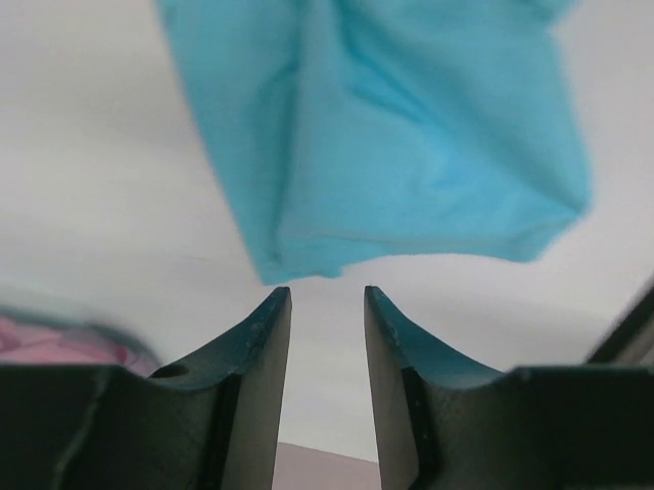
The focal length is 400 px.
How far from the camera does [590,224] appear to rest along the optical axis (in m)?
0.252

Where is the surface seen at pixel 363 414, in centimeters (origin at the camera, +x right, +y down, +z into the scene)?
(3.3, 17.6, 39.9)

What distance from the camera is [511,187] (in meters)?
0.233

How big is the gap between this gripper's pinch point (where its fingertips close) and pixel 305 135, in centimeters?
11.8

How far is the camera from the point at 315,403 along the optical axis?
398 millimetres

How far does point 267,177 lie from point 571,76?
0.581ft

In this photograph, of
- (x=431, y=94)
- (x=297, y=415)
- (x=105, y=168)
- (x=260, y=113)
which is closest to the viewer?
(x=431, y=94)

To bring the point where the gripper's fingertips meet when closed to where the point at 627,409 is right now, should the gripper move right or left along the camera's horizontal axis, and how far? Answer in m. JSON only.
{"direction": "right", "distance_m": 0.027}

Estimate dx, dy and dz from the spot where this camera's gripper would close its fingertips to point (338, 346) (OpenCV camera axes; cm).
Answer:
(0.9, 7.6, 19.7)

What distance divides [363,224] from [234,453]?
203 mm

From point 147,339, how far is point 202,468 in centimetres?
35.4

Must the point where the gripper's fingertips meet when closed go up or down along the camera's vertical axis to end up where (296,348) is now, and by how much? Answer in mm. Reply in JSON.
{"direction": "down", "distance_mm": 80}

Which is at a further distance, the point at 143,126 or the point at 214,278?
the point at 214,278

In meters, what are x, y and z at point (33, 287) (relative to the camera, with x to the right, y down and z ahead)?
(-0.264, 0.045, 0.358)

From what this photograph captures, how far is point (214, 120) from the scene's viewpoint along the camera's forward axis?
24.3 cm

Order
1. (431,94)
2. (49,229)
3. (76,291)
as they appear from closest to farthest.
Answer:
(431,94) → (49,229) → (76,291)

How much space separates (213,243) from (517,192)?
0.685ft

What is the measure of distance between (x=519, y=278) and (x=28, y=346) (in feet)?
1.396

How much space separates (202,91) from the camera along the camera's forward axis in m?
0.234

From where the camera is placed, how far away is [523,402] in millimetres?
37

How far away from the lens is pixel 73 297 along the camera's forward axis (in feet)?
1.173

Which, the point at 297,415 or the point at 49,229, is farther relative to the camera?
the point at 297,415

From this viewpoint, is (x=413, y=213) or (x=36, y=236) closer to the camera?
(x=413, y=213)

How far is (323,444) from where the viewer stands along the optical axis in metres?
0.439

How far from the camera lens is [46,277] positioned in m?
0.348

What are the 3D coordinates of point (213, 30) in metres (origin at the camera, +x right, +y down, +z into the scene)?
(-0.061, -0.109, 0.214)

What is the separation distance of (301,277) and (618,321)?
23.3cm
